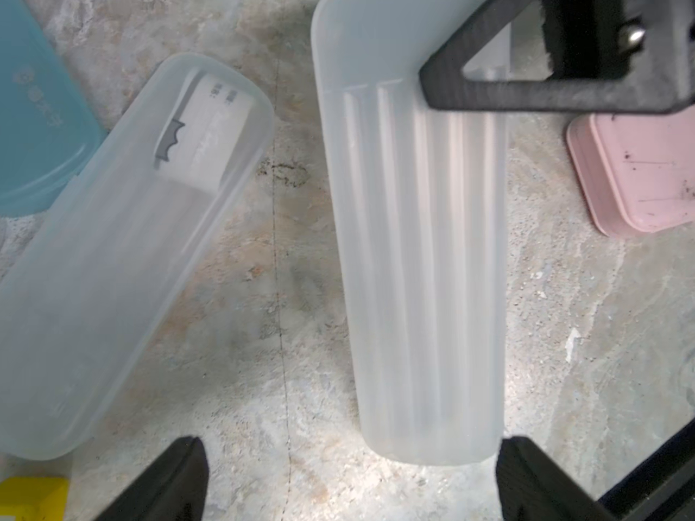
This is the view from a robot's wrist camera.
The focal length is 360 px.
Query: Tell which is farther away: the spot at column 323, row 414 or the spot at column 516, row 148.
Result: spot at column 516, row 148
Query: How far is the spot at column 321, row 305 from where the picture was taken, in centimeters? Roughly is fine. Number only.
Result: 23
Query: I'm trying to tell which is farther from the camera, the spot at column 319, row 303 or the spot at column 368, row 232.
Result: spot at column 319, row 303
